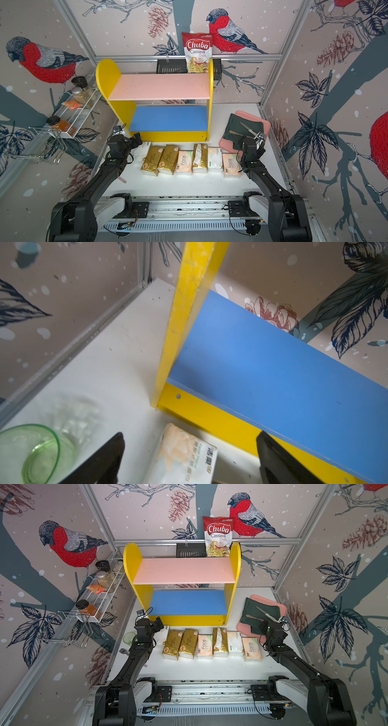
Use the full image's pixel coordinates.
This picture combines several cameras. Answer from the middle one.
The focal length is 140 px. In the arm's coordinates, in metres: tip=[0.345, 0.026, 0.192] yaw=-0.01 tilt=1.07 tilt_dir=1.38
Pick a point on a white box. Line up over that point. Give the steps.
White box: at (184, 454)
Going straight down, the gripper lands at: (163, 446)
Offset right in the image ≈ 0.031 m
Offset up in the image ≈ -0.009 m
Image right, in the arm's axes = (cos(yaw), sin(yaw)) = (cos(-0.01), sin(-0.01)) = (1.000, -0.010)
Image up, in the arm's axes = (-sin(yaw), cos(yaw)) = (0.010, 1.000)
Move = offset right · image right + offset up · image up = 0.031 · (1.000, -0.010) + (-0.009) · (0.010, 1.000) = (0.031, -0.009) m
Target = tip + move = (0.345, 0.026) + (0.031, -0.009) = (0.376, 0.017) m
Length of the move = √(0.031² + (-0.009)²) = 0.032 m
Lined up before the move (within 0.02 m)? 0.032 ≥ 0.02, so no
